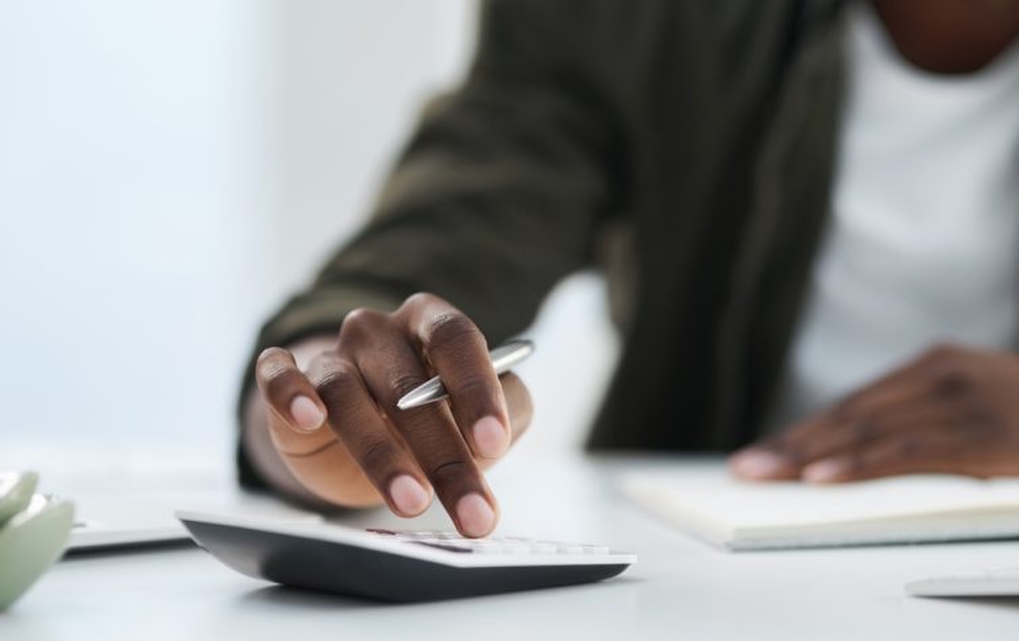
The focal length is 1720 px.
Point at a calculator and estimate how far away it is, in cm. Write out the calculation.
Position in the image: (396, 560)
Edge pixels: (189, 532), (630, 564)
Size in pixels = √((630 - 189)² + (564 - 532)²) = 442 px
Physical size ≈ 14.6 cm
Depth = focal length × physical size / size in pixels = 1720 × 14.6 / 442 = 56.8 cm
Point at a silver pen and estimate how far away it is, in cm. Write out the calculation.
Position in the image: (497, 362)
Edge pixels: (397, 406), (533, 343)
Size in pixels = √((533 - 397)² + (406 - 343)²) = 150 px
Physical size ≈ 5.8 cm
Depth = focal length × physical size / size in pixels = 1720 × 5.8 / 150 = 66.5 cm
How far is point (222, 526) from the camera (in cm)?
56.7
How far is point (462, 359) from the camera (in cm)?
63.7
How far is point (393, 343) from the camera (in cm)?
67.2
